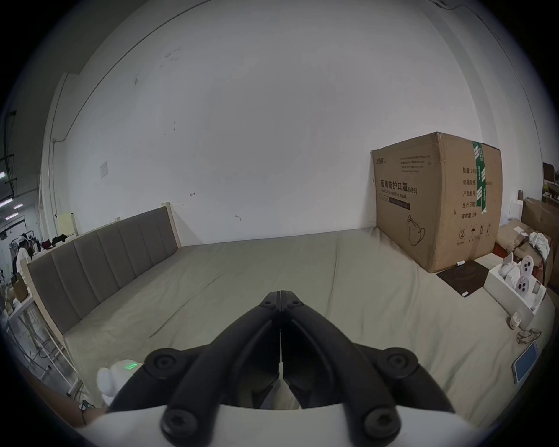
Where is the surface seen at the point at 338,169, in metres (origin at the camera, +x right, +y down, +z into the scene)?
(0.371, -0.341, 0.973)

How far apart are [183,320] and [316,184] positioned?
38.45 inches

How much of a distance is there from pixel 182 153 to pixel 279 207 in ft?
2.78

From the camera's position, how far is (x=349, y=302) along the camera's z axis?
1.429 feet

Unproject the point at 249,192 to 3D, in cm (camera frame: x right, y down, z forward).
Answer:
(-19.7, -20.6, 108.3)

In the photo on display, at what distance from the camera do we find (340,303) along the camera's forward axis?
44.3cm

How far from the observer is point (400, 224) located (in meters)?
0.69

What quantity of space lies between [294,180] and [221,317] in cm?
85.4

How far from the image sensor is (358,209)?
1.02 meters

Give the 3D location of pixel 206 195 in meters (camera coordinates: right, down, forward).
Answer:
(-0.525, -0.206, 1.123)

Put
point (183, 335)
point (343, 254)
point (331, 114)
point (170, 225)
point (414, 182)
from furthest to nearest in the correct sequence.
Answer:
point (170, 225)
point (331, 114)
point (343, 254)
point (414, 182)
point (183, 335)

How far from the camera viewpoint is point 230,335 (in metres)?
0.06

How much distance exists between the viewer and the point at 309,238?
1.00 meters

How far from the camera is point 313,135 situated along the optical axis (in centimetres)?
93.4

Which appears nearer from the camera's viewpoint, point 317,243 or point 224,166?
point 317,243

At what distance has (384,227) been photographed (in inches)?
35.25

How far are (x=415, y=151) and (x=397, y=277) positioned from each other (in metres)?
0.48

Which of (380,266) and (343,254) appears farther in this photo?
(343,254)

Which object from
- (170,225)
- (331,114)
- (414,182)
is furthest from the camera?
(170,225)

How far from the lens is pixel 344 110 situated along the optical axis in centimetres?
85.8

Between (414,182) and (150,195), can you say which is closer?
(414,182)

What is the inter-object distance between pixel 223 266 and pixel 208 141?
2.788ft

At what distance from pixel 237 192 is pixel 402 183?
3.181 ft
